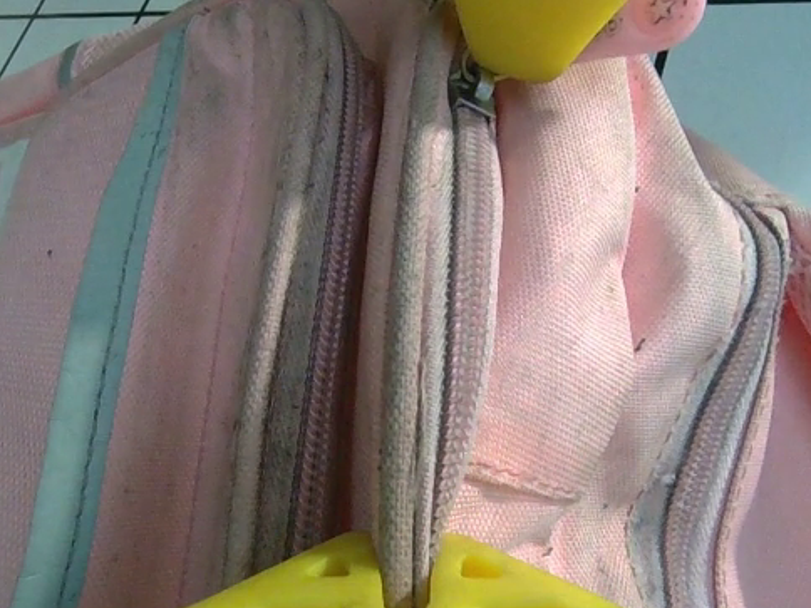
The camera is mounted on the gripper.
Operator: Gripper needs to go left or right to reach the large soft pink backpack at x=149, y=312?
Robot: left
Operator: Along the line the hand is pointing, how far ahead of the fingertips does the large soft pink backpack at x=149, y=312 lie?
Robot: 5.1 cm
